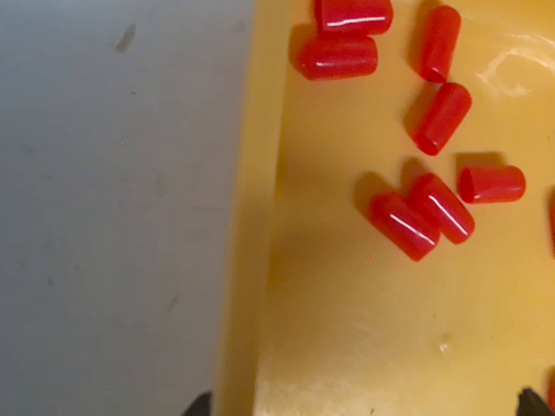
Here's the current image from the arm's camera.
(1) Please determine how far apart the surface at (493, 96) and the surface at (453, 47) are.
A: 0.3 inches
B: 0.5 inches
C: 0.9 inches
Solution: C
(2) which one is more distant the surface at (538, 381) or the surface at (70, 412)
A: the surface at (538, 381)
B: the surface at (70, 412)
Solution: A
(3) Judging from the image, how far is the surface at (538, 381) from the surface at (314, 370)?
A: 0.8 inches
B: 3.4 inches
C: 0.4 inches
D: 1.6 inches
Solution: B
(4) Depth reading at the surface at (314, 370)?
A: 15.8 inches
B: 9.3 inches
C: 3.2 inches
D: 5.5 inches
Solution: D
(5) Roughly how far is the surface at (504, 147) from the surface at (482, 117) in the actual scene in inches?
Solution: 0.5 inches
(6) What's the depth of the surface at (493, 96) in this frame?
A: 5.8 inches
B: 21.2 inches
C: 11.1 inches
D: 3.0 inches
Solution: A
